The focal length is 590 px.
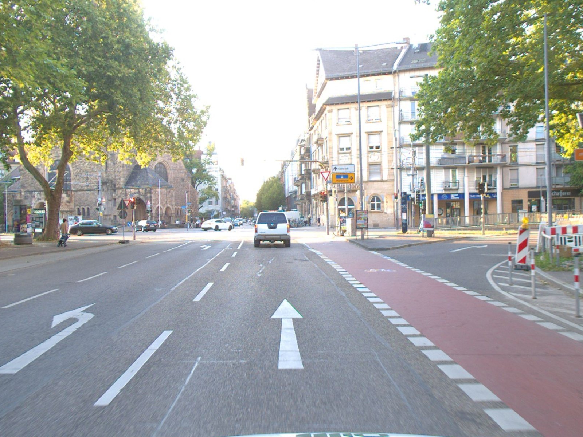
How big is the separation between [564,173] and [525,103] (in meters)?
49.4

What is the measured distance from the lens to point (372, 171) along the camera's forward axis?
7453cm

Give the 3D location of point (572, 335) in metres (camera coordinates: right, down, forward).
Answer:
(3.55, 1.41, 7.31)

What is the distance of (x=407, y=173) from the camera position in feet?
203

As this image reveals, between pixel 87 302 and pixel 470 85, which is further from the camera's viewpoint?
pixel 470 85

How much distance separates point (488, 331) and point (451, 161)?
6564cm

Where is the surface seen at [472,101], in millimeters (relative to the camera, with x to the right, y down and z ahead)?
(10140, -6286, 32624)

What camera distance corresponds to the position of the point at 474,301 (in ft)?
33.4

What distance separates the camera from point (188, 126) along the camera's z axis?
43.6 meters

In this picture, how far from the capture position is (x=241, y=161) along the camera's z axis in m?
46.3

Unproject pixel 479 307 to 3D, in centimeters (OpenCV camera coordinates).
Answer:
(310, 140, 961)

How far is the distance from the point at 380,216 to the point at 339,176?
121 feet

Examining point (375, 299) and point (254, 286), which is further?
point (254, 286)

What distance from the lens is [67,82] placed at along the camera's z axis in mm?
23168

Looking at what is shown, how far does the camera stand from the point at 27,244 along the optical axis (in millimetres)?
35888

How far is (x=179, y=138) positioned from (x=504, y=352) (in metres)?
41.6

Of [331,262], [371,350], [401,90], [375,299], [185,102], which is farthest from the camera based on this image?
[401,90]

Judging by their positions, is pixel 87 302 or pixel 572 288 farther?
pixel 572 288

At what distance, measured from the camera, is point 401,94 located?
240 ft

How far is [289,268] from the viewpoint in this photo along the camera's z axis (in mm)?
16446

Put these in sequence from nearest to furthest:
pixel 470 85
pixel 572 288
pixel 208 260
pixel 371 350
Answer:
1. pixel 371 350
2. pixel 572 288
3. pixel 208 260
4. pixel 470 85

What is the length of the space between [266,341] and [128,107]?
3014 centimetres

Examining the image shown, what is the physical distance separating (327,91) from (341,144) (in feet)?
25.9
